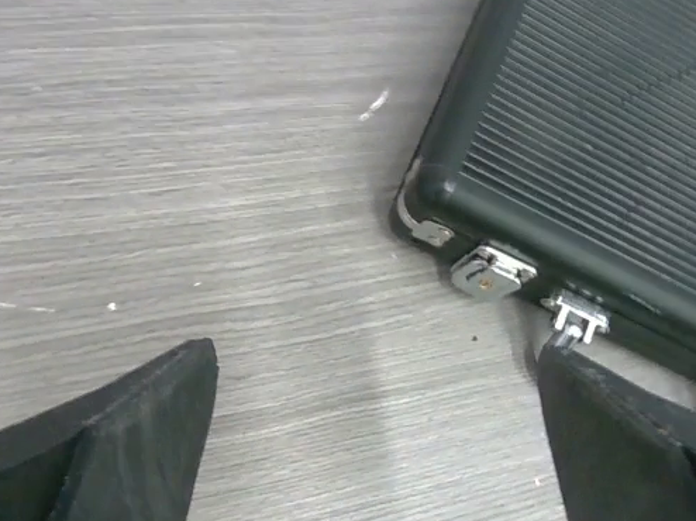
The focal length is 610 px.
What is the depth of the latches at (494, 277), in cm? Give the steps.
True size ≈ 3.0 cm
Edges: (459, 259), (519, 290)
Size in pixels = √((519 - 459)² + (290 - 259)²) = 68 px
Distance = focal length × true size / size in pixels = 610 × 3.0 / 68 = 26.9 cm
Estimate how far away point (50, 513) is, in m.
0.078
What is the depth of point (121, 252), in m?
0.266
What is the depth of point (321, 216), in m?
0.293
